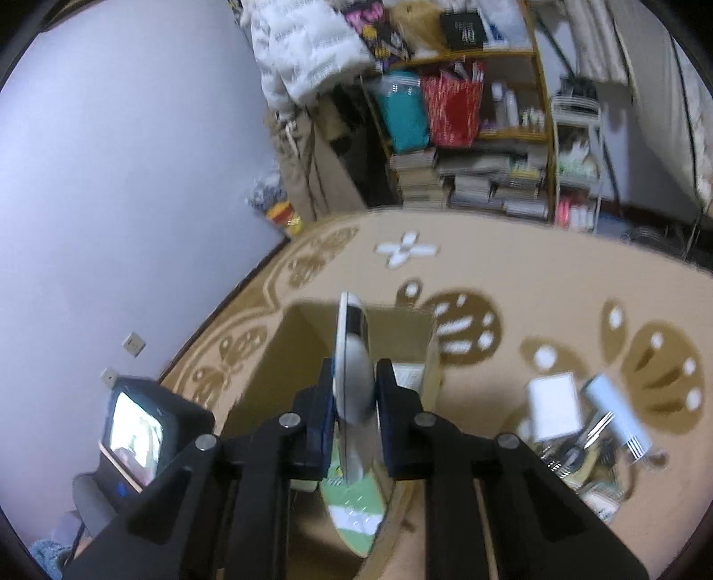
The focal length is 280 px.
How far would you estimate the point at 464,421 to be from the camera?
23.6 centimetres

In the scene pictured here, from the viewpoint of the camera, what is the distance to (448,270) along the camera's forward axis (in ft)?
1.249

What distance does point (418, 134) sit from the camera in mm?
883

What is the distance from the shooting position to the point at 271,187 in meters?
1.161

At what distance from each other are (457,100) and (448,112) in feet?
0.182

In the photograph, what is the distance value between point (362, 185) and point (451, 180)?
40.9 cm

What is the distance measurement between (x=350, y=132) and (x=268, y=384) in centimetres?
116.3

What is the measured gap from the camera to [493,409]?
0.233 meters

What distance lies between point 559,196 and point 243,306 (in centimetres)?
118.4

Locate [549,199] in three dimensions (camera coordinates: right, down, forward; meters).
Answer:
(0.760, -0.379, 0.829)

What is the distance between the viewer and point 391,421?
0.257ft

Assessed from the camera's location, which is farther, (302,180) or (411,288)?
(302,180)

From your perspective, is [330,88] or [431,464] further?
[330,88]

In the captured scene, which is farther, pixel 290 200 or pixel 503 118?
pixel 290 200

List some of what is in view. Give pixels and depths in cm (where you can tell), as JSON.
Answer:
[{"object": "white block", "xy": [552, 406], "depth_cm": 19.1}, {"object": "light blue power bank", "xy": [617, 415]}]

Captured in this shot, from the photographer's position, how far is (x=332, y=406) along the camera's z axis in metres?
0.092

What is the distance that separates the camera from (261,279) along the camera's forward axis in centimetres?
56.8

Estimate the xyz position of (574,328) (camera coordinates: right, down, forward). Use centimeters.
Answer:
(26.0, 3.7, 24.8)
